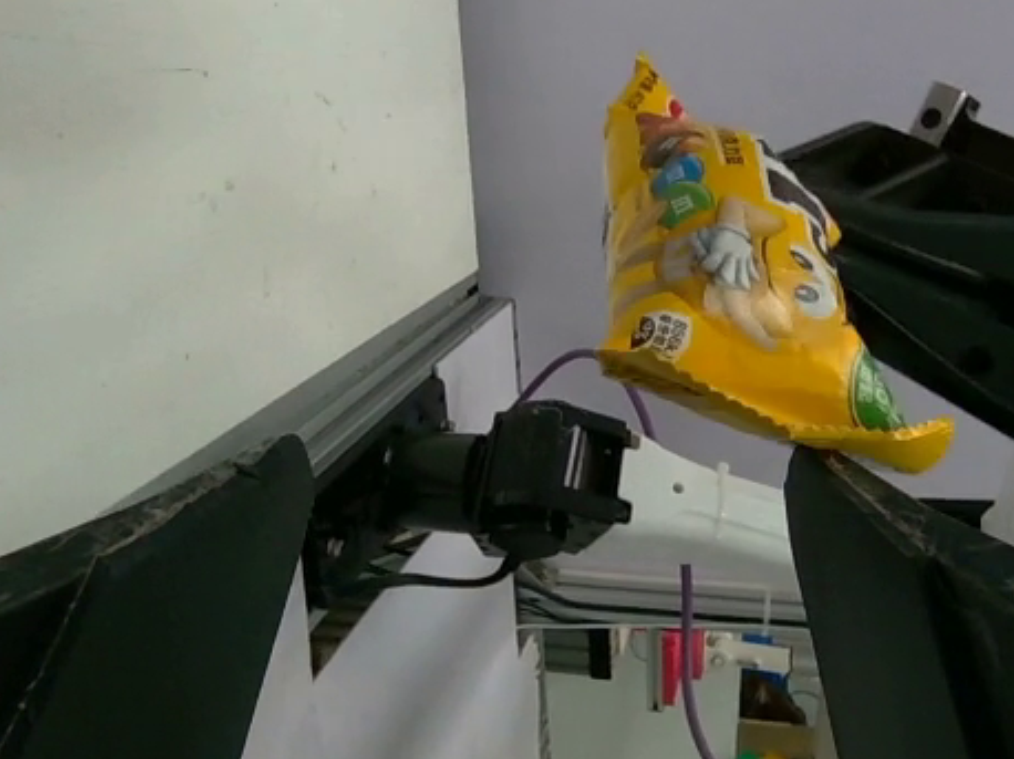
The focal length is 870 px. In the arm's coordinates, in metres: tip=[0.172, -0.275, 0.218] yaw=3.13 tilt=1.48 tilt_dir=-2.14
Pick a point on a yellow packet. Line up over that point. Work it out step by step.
Yellow packet: at (731, 324)
Spot straight below the gripper: (543, 458)
Error right in the picture ≈ -0.007 m (measured in the arm's xy plane; from this camera angle, the point appears right of the landing spot)
Error up in the picture ≈ 0.021 m
Picture right, in the arm's axes = (cos(yaw), sin(yaw)) = (cos(3.13), sin(3.13)) = (-1.000, 0.012)
Picture up, in the arm's axes = (-sin(yaw), cos(yaw)) = (-0.012, -1.000)
Move = error right · picture right + error up · picture up = -0.007 · (-1.000, 0.012) + 0.021 · (-0.012, -1.000) = (0.007, -0.021) m
Target = tip + move = (0.172, -0.275) + (0.007, -0.021) = (0.179, -0.296) m
Distance to move = √(0.007² + (-0.021)²) = 0.022 m
Lined up before the move (within 0.02 m)? 0.022 ≥ 0.02, so no
